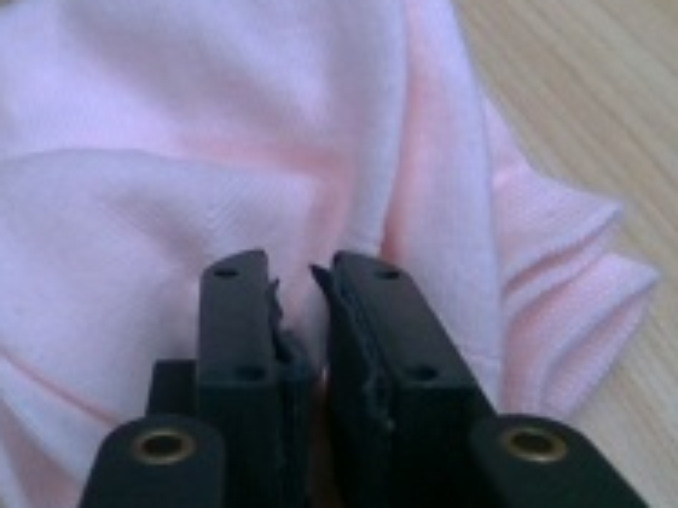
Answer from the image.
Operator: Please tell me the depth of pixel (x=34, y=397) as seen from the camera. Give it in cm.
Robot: 8.9 centimetres
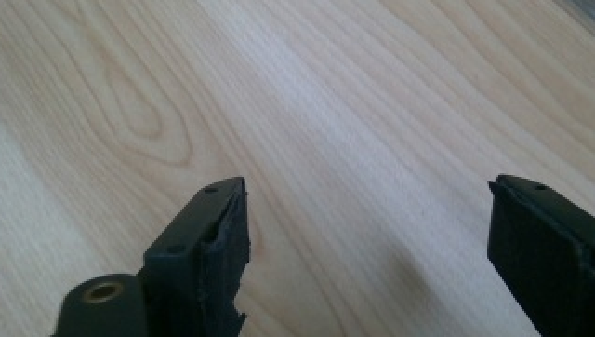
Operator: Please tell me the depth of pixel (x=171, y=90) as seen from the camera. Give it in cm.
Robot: 14.1 centimetres
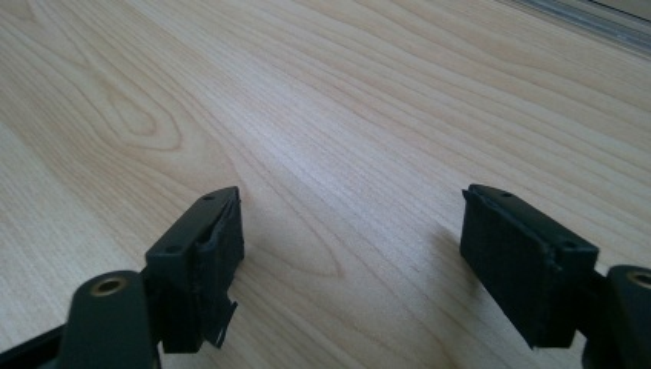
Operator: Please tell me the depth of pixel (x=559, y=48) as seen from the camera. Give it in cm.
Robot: 15.2 centimetres
